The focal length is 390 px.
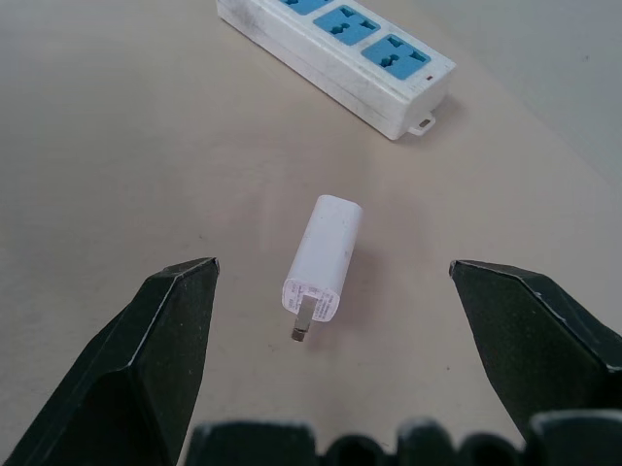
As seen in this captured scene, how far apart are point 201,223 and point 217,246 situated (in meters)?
0.016

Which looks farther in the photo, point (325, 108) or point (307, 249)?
point (325, 108)

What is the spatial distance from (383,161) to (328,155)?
0.036m

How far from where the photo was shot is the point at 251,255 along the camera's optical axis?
0.652 feet

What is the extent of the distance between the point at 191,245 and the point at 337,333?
8.6 cm

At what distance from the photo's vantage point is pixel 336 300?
14.9 centimetres

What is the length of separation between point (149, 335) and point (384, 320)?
0.471ft

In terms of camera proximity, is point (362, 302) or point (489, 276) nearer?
point (489, 276)

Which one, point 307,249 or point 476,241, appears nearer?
point 307,249

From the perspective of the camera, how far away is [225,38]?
0.284 meters

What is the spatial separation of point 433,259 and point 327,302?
0.088 meters

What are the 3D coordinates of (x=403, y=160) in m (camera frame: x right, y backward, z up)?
(0.063, -0.250, 0.047)

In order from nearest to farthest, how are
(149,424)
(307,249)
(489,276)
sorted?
(149,424) → (489,276) → (307,249)

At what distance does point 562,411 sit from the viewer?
0.208 feet

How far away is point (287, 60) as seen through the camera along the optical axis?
26.5cm

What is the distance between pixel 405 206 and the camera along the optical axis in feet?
0.755

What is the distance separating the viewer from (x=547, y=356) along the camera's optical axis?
0.066 meters

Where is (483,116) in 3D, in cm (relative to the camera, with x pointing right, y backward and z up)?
(13.1, -28.3, 8.7)

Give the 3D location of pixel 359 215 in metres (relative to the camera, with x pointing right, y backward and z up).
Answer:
(0.024, -0.174, 0.008)

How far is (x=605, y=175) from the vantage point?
0.889 ft

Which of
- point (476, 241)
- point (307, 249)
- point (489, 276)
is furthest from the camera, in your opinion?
point (476, 241)

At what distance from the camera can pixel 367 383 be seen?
172 mm
